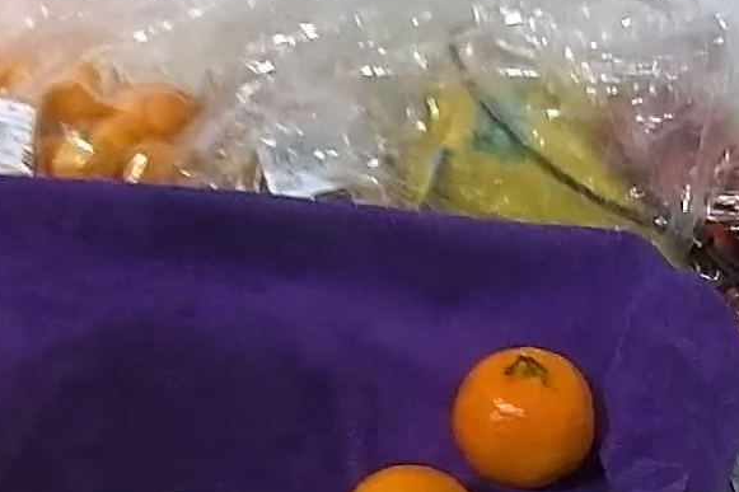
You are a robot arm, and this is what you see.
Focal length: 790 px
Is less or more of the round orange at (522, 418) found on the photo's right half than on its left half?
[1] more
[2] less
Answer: [1] more
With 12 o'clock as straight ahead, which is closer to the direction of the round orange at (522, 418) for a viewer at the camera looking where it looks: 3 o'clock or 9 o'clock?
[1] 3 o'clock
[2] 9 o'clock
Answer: [1] 3 o'clock
